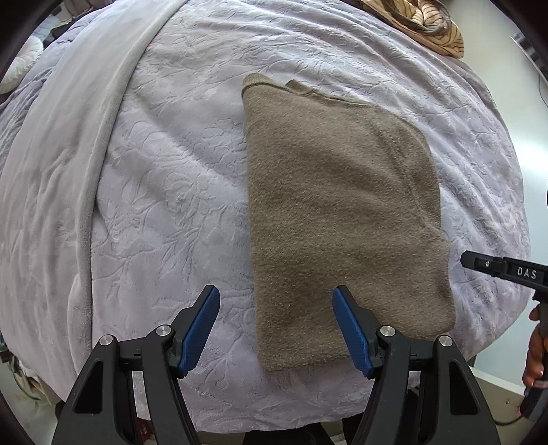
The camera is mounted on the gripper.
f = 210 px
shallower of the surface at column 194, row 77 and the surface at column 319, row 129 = the surface at column 319, row 129
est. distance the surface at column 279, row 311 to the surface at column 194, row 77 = 31 cm
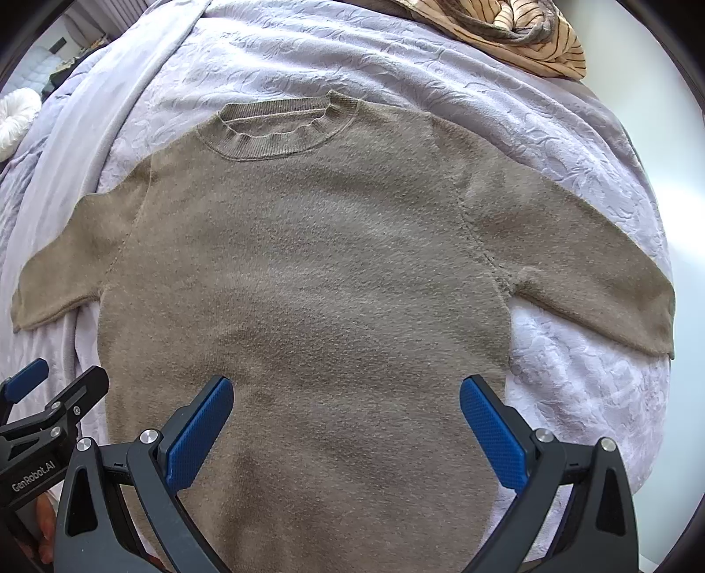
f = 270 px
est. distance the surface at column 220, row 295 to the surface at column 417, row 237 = 17 cm
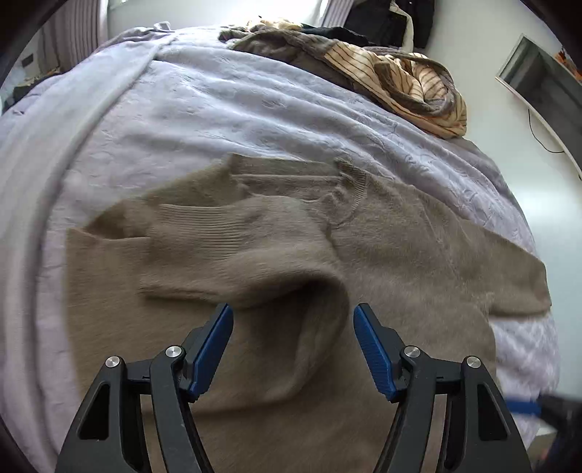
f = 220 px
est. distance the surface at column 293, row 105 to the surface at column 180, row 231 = 24 cm
